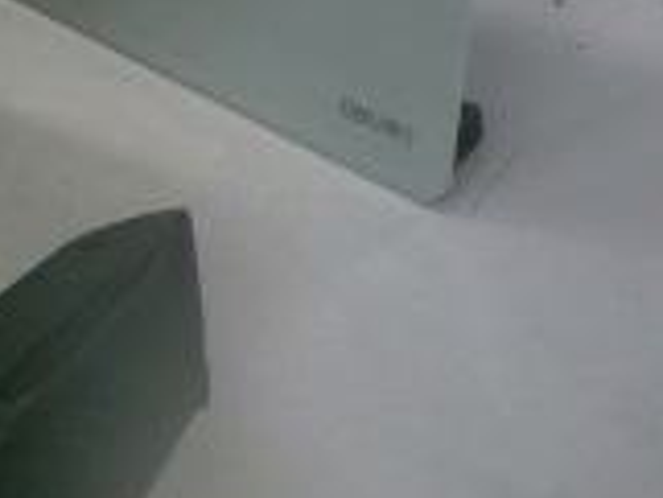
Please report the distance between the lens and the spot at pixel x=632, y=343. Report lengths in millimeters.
About 157 millimeters from the camera.
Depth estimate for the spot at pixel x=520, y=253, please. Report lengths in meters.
Somewhere near 0.178 meters.
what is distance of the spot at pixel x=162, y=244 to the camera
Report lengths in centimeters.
I'd say 8.6 centimeters.
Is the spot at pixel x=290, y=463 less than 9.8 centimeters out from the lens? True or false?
False.
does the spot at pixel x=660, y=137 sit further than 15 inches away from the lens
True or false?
False.
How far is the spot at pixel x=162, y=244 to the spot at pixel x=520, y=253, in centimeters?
It's about 10.6 centimeters.
